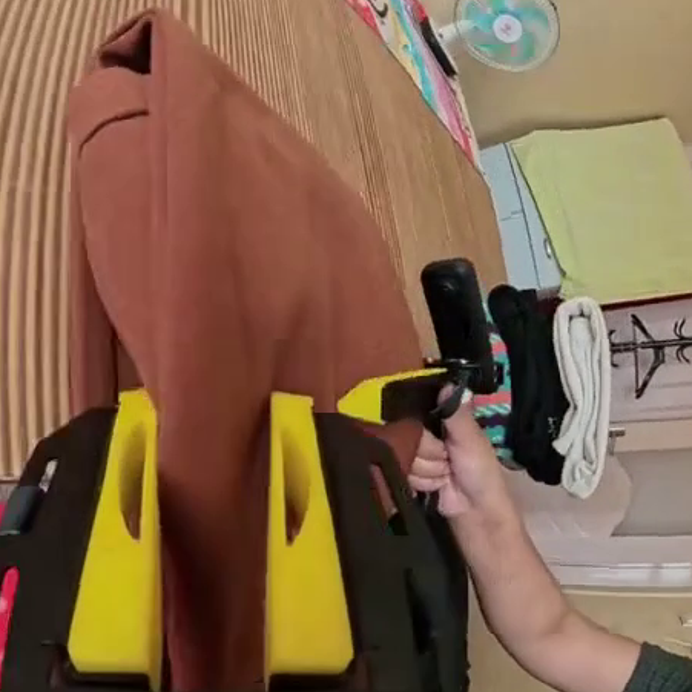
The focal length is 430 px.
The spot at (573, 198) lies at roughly 248 centimetres from the camera.
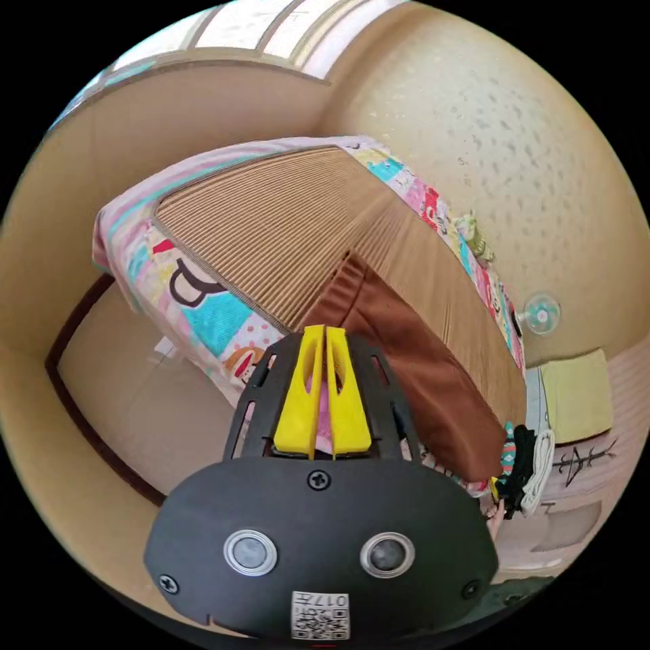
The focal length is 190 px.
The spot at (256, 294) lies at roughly 30 centimetres from the camera.
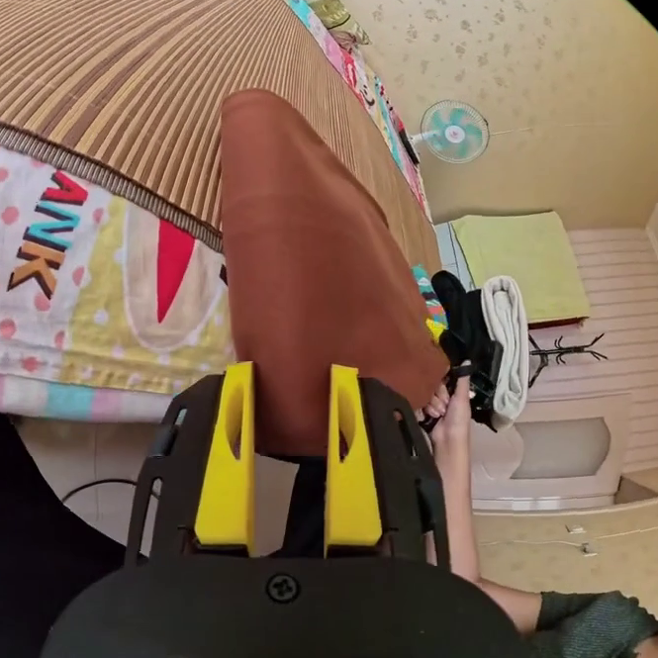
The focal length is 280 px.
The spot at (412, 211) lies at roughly 108 centimetres from the camera.
